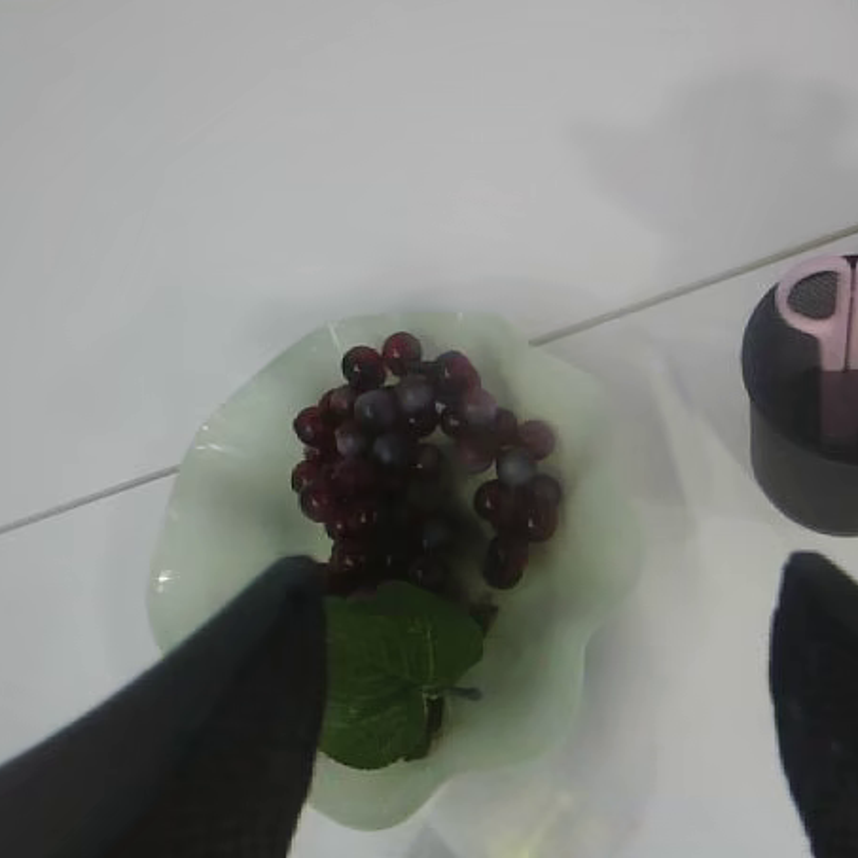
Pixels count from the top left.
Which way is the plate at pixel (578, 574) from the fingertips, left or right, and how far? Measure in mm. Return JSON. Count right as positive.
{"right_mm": 17}
